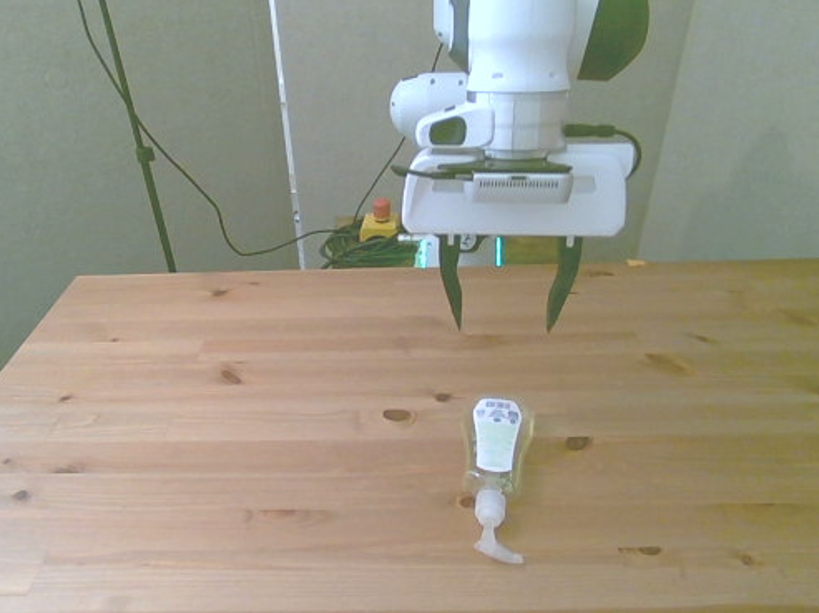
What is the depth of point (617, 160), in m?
0.554
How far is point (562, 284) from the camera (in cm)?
61.0
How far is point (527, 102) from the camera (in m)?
0.523
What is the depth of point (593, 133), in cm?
56.1
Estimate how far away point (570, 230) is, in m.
0.583
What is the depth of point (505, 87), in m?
0.523
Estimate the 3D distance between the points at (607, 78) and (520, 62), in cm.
14.7
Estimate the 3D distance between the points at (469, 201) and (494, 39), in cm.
13.6
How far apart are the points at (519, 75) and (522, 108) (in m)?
0.026
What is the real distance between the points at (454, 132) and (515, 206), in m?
0.088
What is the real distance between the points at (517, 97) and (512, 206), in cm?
9.9
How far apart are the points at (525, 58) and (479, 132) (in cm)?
6.5
